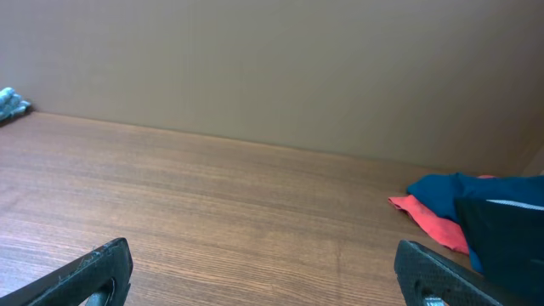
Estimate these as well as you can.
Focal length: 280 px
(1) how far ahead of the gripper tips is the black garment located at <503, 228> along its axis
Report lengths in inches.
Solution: approximately 8.1 inches
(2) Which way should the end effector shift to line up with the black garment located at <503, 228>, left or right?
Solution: right
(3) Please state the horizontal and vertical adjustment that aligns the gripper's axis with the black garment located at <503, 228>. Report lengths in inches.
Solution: 11.6 inches right; 6.3 inches down
